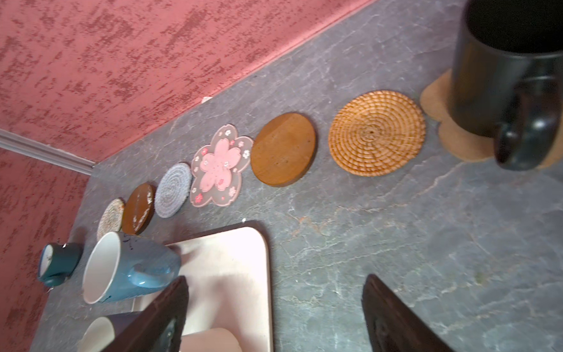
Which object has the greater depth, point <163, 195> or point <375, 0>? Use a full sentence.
In terms of distance to the camera, between point <163, 195> and point <375, 0> the larger belongs to point <163, 195>.

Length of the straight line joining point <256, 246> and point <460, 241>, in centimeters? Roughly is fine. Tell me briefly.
The Euclidean distance from point <256, 246> to point <460, 241> measures 22 cm.

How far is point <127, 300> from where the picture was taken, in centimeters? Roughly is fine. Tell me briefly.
From the lens, point <127, 300> is about 39 cm away.

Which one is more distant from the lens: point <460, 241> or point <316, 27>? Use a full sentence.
Between point <460, 241> and point <316, 27>, the more distant from the lens is point <316, 27>.

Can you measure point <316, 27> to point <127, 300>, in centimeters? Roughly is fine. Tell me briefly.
From point <316, 27> to point <127, 300> it is 58 cm.

